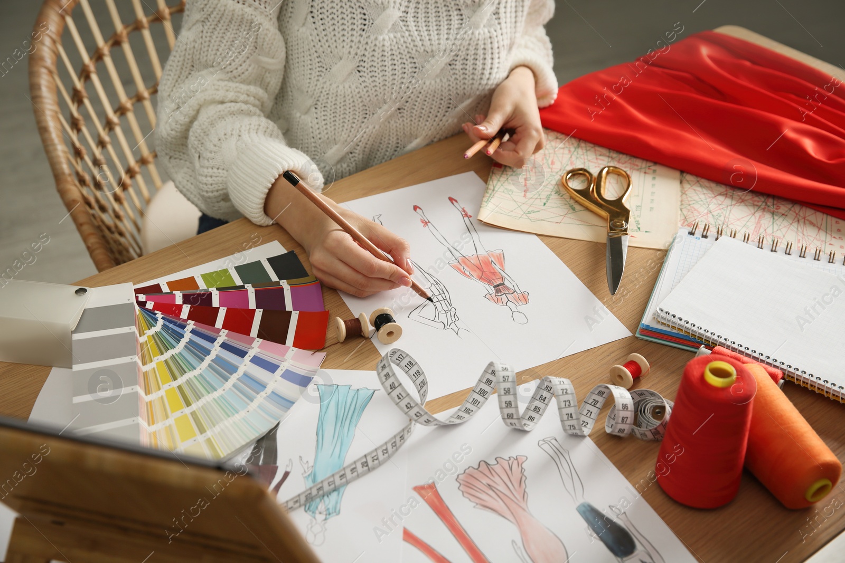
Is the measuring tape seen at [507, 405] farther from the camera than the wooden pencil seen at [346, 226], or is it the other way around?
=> the wooden pencil
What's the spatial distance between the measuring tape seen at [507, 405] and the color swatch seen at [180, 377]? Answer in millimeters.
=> about 292 mm
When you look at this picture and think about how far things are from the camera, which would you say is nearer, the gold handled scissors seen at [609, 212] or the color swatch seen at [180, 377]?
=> the color swatch
